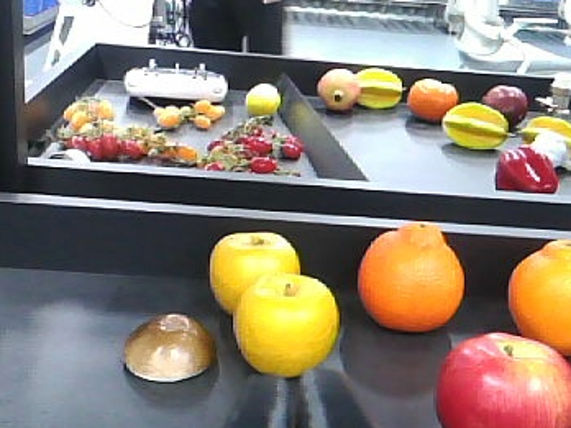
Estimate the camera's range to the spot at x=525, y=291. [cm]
About 71.7cm.
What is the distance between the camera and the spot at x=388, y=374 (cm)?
About 66.9cm.
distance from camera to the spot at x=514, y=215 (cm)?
About 91.0cm.
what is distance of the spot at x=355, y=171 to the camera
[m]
About 1.064m.
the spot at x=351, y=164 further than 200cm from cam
No.
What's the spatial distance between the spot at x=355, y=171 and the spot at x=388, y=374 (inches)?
About 17.2in.
